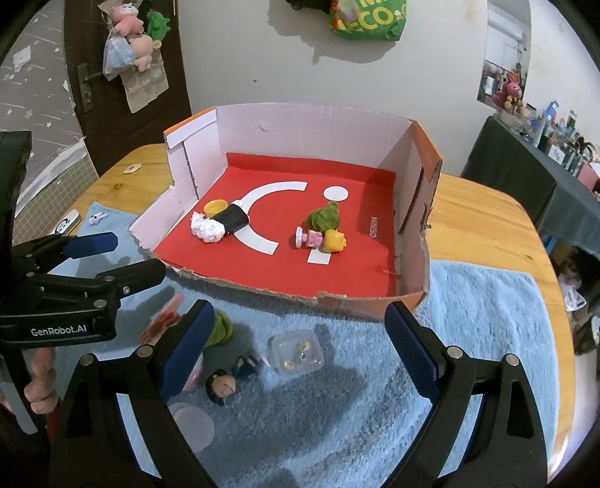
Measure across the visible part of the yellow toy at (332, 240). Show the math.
Physical size ≈ 2.2 cm
Opposite edges: (323, 239), (346, 243)
Apparent size = √((346 - 323)² + (243 - 239)²) = 23 px
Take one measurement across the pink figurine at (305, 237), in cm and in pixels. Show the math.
Physical size ≈ 2.6 cm
Opposite edges: (295, 237), (322, 237)
Apparent size = 322 - 295 = 27 px
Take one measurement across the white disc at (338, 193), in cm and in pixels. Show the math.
Physical size ≈ 3.3 cm
Opposite edges: (323, 193), (348, 193)
Apparent size = 348 - 323 = 25 px
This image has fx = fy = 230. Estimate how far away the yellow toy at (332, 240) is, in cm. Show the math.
Depth = focal length · physical size / apparent size = 230 · 2.2 / 23 = 22.0 cm
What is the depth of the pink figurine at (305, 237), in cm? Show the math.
Depth = focal length · physical size / apparent size = 230 · 2.6 / 27 = 22.1 cm
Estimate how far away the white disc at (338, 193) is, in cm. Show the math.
Depth = focal length · physical size / apparent size = 230 · 3.3 / 25 = 30.4 cm
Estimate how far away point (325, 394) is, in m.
0.140
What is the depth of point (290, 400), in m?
0.138
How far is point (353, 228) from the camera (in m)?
0.250
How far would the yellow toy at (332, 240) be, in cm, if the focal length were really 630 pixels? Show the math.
Depth = focal length · physical size / apparent size = 630 · 2.2 / 23 = 60.3 cm
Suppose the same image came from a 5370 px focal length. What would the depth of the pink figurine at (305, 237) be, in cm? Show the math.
Depth = focal length · physical size / apparent size = 5370 · 2.6 / 27 = 517.1 cm
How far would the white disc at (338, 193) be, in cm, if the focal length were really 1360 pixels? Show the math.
Depth = focal length · physical size / apparent size = 1360 · 3.3 / 25 = 179.5 cm
